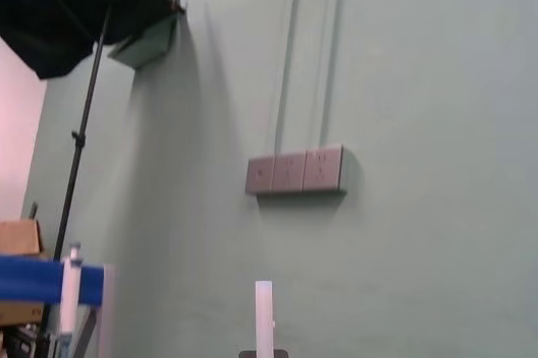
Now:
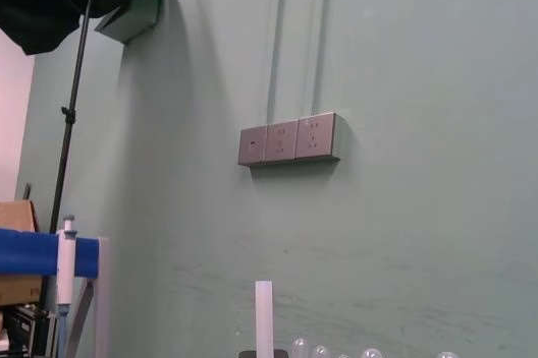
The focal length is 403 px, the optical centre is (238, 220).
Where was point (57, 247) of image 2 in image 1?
[62, 276]
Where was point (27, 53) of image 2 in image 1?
[40, 78]
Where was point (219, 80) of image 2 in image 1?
[228, 109]
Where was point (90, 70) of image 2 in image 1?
[101, 94]
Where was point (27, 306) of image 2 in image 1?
[27, 327]
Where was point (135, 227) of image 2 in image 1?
[139, 251]
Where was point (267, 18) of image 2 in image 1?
[276, 51]
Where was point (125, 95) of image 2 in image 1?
[135, 119]
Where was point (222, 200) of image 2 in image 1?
[228, 228]
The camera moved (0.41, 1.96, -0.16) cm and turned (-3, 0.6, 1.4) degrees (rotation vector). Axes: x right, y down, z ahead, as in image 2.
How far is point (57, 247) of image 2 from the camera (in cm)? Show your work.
Same point in image 1: (62, 276)
Lens distortion: small
Without the rotation = (62, 276) rotated by (3, -0.6, -1.4) degrees = (59, 259)
Disparity in y = 259 - 247 = 12 px
Pixels from centre = 259 - 220 = 39 px
Depth = (focal length · move down - pixels from centre · move ahead) / disparity = (403 · 1.96 - 39 · (-0.16)) / 12 = (789.88 - (-6.24)) / 12 = 796.12 / 12 = 66.3 cm
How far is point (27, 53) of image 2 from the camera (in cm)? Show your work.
Same point in image 1: (40, 78)
Lens distortion: small
Without the rotation = (40, 78) rotated by (3, -0.6, -1.4) degrees = (27, 58)
Disparity in y = 58 - 53 = 5 px, too small to triangulate
Depth ≈ 122.3 cm
